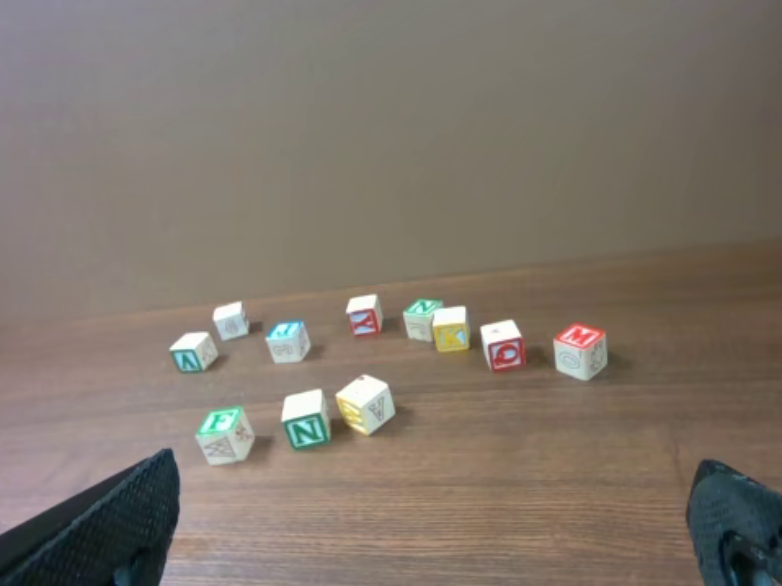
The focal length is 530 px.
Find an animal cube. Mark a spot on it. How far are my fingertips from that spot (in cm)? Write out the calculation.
Where the fingertips would meet: pixel (433, 484), depth ≈ 9.5 cm
Animal cube: pixel (364, 397), depth ≈ 39.9 cm
Forward = object depth − fingertip depth = 39.9 − 9.5 = 30.4 cm
Right of the fingertips ≈ -5.2 cm
Down from the fingertips ≈ 4.6 cm
Distance = √(forward² + right² + down²) = √(30.4² + (-5.2)² + 4.6²) = 31.2 cm
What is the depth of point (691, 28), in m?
0.499
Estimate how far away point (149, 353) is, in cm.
60.7
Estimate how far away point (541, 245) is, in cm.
61.5
